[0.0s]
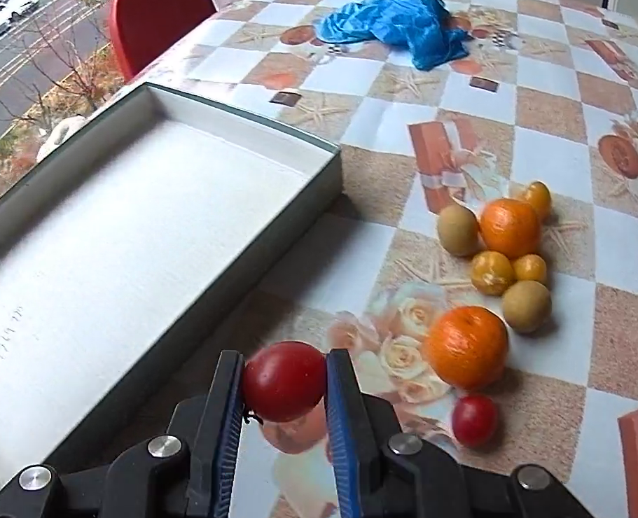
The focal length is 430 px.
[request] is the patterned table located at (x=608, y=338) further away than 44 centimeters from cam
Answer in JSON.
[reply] {"estimate": false}
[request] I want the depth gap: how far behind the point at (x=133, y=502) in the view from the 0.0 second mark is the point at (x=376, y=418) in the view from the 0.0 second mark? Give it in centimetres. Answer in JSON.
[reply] {"estimate_cm": 3.2}
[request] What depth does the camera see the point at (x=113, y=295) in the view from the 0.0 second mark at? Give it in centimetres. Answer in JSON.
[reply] {"estimate_cm": 24.3}
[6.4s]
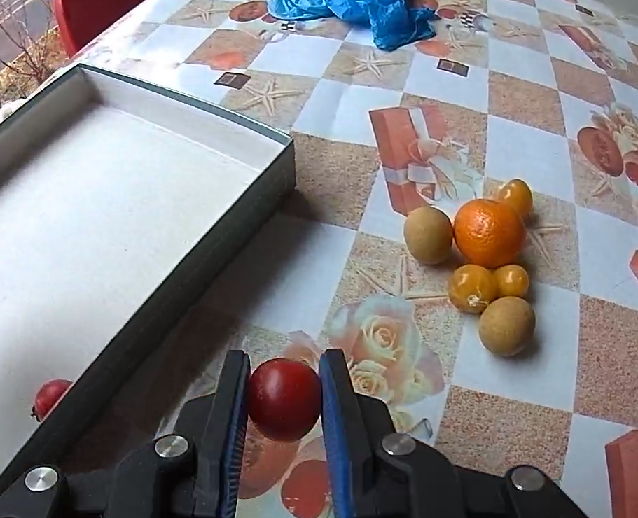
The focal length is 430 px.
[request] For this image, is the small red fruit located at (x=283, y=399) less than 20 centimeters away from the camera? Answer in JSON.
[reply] {"estimate": true}
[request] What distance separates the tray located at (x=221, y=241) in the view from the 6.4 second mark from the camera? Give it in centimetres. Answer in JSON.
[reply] {"estimate_cm": 19.9}
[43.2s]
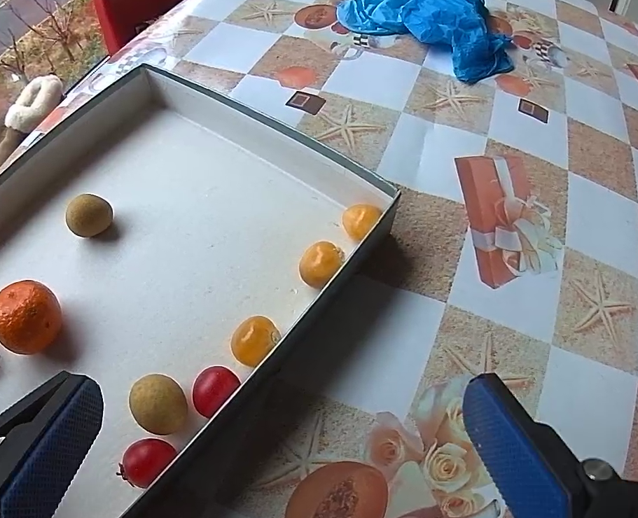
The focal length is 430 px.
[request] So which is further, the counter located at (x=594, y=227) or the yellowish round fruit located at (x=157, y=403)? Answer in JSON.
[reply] {"estimate": "counter"}
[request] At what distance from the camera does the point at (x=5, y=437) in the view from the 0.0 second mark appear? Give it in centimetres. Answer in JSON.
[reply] {"estimate_cm": 18.8}
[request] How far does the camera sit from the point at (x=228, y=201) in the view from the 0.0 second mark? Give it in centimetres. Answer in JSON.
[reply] {"estimate_cm": 28.2}
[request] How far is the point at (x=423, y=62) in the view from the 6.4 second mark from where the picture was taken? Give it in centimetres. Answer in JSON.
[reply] {"estimate_cm": 31.8}
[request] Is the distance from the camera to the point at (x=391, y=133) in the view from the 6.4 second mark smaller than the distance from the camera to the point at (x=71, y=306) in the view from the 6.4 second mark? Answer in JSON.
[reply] {"estimate": false}
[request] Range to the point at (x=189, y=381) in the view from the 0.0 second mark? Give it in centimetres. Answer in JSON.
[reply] {"estimate_cm": 21.2}
